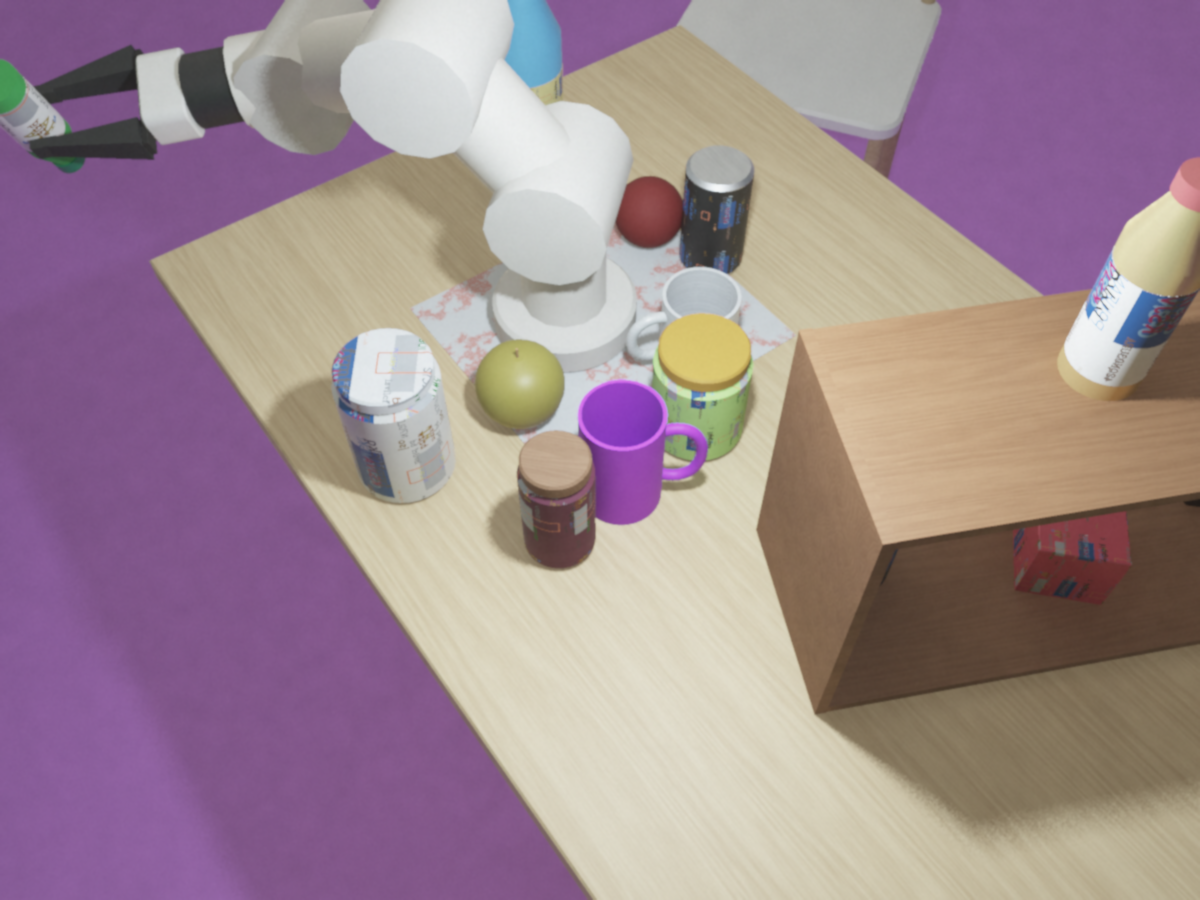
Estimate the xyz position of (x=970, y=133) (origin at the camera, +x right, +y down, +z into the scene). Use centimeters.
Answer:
(85.3, -72.9, 251.6)

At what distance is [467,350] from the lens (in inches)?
42.13

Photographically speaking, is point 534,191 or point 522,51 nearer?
point 534,191

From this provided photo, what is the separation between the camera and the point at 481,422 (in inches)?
40.14

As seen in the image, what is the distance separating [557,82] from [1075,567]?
661 mm

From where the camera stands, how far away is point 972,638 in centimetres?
87.9

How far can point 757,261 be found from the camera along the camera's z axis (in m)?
1.143

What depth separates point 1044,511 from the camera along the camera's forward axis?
2.152 feet

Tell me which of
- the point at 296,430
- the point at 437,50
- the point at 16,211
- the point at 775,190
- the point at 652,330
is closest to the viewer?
the point at 437,50

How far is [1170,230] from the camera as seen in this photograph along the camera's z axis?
605 mm

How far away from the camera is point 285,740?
1.672 meters

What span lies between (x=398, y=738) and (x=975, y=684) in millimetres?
1043

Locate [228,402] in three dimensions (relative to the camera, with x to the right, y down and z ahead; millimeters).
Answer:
(-700, -90, 2059)

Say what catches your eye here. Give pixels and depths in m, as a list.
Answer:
- ball [649, 212]: 1.096 m
- jar [704, 381]: 0.901 m

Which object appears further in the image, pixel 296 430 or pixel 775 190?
pixel 775 190

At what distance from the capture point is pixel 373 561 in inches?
36.71

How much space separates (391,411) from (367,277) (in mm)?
316

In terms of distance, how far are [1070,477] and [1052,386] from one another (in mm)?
72
